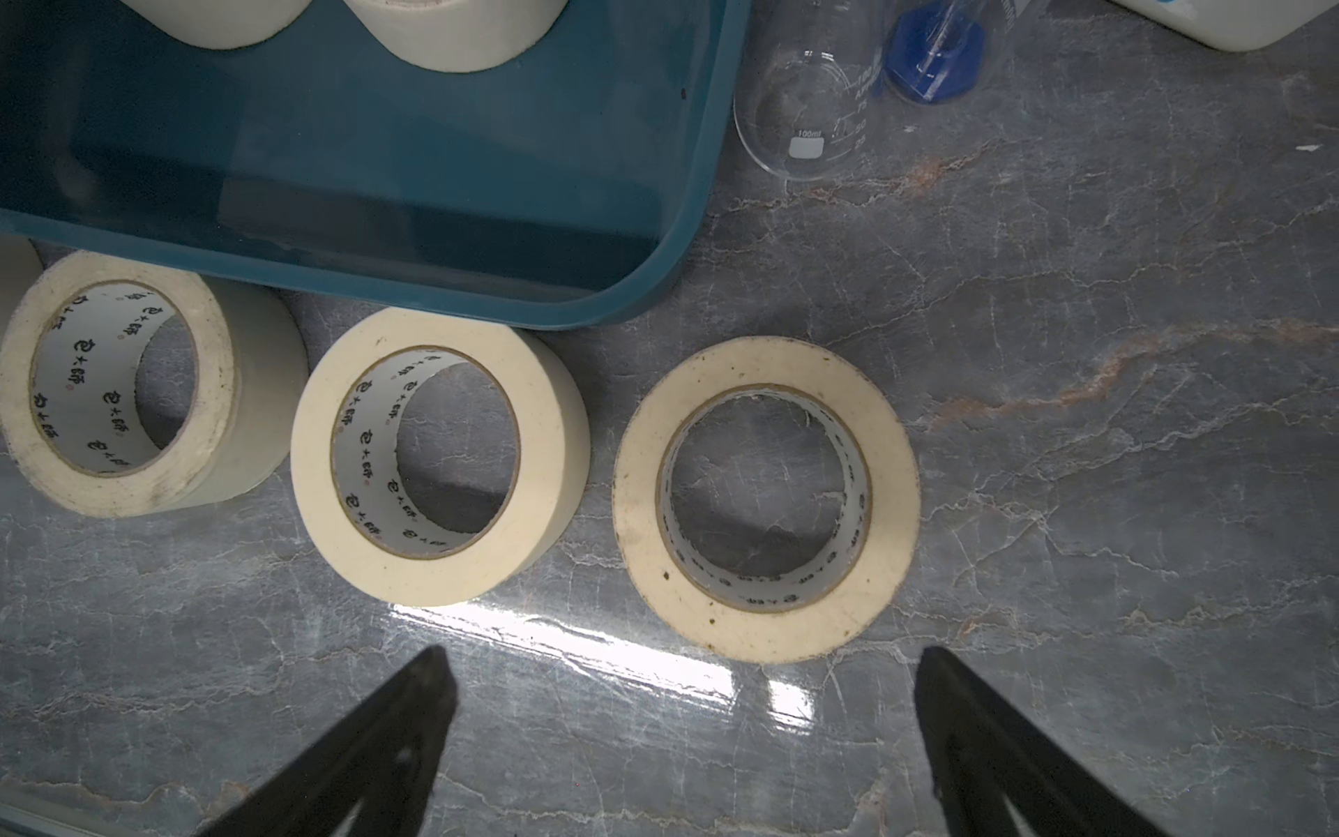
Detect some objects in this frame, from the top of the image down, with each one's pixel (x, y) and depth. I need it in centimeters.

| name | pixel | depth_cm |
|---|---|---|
| clear blue plastic bottle | [936, 51] | 20.5 |
| blue plastic tray | [567, 182] | 22.6 |
| masking tape roll | [353, 505] | 19.6 |
| masking tape roll | [812, 609] | 17.5 |

